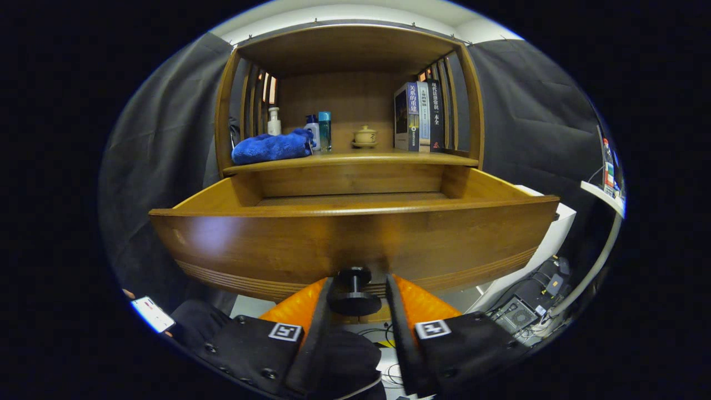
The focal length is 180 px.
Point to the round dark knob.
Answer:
(354,294)

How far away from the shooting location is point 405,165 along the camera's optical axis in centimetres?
43.0

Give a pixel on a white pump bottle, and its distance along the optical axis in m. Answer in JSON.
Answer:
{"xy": [274, 121], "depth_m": 0.516}

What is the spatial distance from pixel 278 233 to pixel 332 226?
0.140 feet

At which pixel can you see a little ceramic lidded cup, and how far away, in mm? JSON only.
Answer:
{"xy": [365, 135], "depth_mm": 572}

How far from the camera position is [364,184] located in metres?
0.45

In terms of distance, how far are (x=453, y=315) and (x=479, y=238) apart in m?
0.10

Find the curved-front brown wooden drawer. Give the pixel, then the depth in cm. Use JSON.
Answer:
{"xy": [355, 239], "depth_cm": 13.1}

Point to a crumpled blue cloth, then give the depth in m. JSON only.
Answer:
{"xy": [271, 148], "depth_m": 0.343}

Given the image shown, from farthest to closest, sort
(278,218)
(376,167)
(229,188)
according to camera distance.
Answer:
1. (376,167)
2. (229,188)
3. (278,218)

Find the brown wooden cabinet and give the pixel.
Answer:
(350, 55)

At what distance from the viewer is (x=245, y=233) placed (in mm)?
126

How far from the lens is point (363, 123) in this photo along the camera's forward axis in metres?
0.64

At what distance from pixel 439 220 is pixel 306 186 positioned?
0.38 m

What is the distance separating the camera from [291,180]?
438mm

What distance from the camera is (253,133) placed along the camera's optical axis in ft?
1.44

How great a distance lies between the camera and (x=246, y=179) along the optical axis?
37.0cm

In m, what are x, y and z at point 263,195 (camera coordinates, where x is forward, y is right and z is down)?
(0.457, -0.270, -0.037)

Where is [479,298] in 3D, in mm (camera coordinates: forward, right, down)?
(459, 417, 365)

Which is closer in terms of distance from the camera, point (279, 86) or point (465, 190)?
point (465, 190)

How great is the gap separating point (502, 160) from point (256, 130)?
149.5cm

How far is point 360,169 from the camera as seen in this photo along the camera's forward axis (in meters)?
0.43

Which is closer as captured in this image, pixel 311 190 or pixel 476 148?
pixel 476 148
